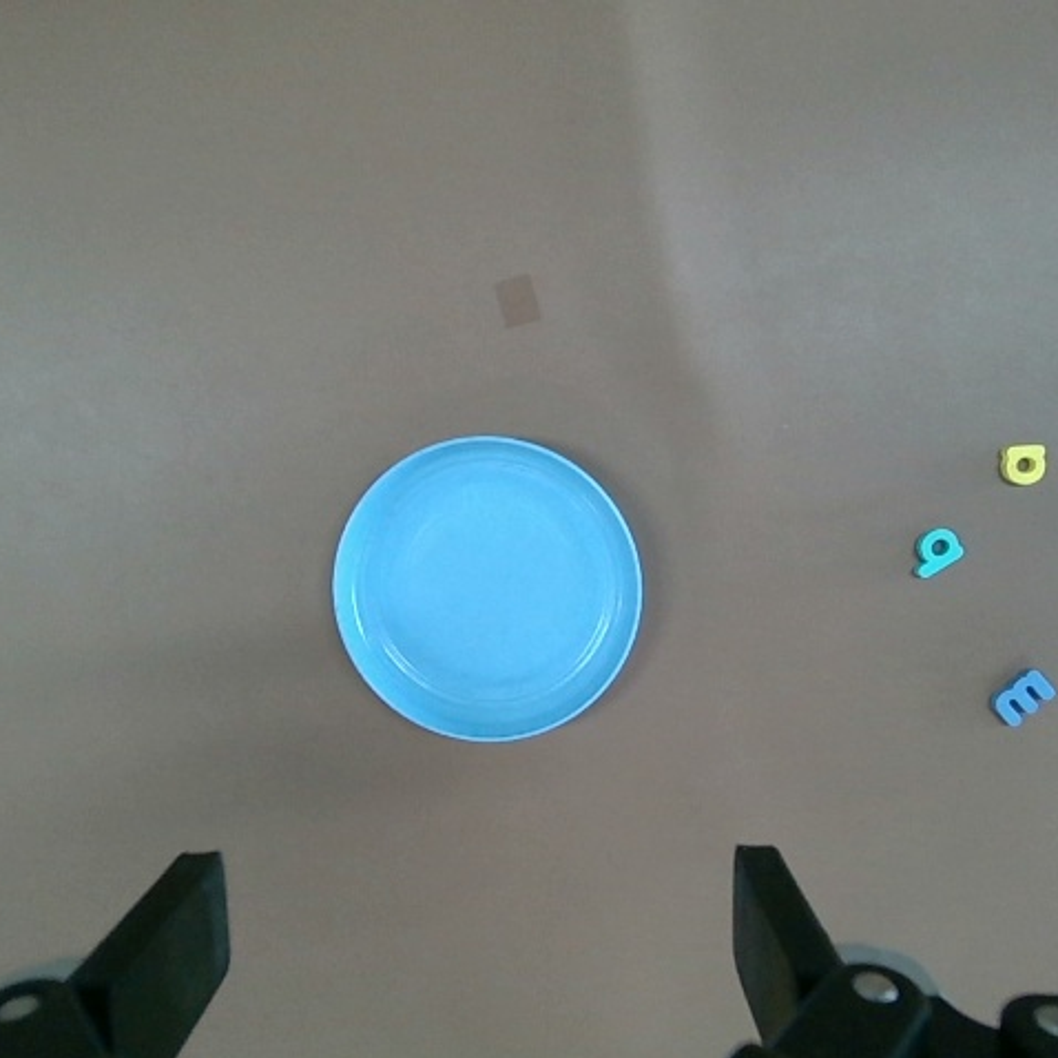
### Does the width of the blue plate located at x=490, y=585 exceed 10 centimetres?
yes

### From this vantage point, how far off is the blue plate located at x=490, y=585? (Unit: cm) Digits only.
56.8

